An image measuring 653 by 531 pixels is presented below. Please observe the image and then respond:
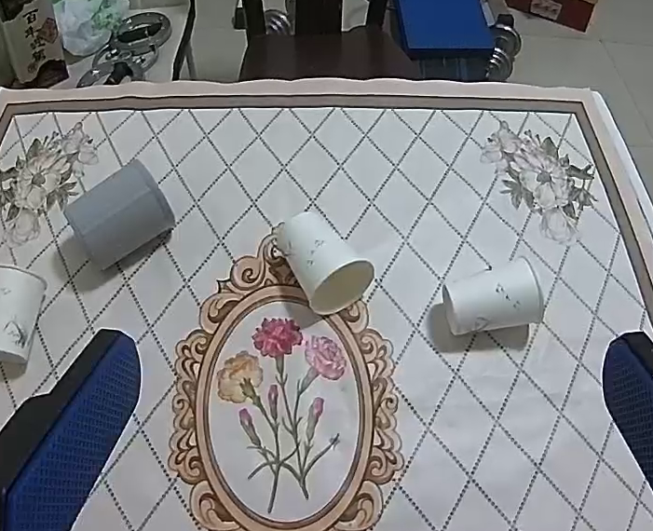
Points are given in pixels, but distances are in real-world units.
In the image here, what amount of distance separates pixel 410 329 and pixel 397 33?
1.338m

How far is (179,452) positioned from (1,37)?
43.54 inches

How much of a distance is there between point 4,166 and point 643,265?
0.823 meters

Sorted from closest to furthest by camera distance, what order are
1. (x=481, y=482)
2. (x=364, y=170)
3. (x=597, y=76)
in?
(x=481, y=482) → (x=364, y=170) → (x=597, y=76)

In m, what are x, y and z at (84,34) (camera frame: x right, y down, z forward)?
(-0.576, -0.513, 1.176)

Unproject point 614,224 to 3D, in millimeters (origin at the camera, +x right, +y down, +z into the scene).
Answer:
(355, -42, 649)

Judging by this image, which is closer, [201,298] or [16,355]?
[16,355]

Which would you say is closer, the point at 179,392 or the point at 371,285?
the point at 179,392

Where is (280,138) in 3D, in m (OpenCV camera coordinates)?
(-0.058, -0.158, 0.707)

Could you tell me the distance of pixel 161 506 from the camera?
48.0 cm

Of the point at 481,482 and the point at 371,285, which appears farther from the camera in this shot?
the point at 371,285

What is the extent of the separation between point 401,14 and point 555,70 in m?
0.657

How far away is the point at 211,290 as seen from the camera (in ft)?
1.959

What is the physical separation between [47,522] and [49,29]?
1256 mm

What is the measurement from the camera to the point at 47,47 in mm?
1096

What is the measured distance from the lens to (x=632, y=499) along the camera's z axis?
478 mm

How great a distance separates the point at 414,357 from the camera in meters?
0.563

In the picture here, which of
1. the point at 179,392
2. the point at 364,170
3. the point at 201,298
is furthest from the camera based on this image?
the point at 364,170

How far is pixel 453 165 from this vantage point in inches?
27.20

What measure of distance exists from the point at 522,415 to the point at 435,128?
385 millimetres

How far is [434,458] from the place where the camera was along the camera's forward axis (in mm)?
510

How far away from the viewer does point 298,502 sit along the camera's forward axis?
0.488 m

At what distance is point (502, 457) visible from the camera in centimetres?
50.8
